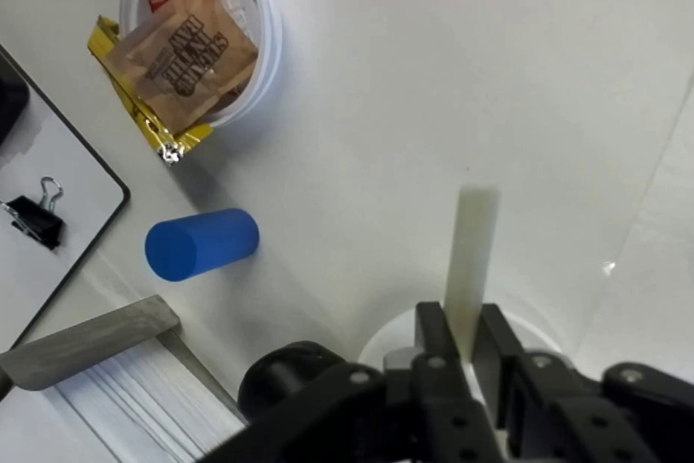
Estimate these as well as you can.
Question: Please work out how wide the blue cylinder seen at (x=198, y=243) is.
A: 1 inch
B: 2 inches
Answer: A

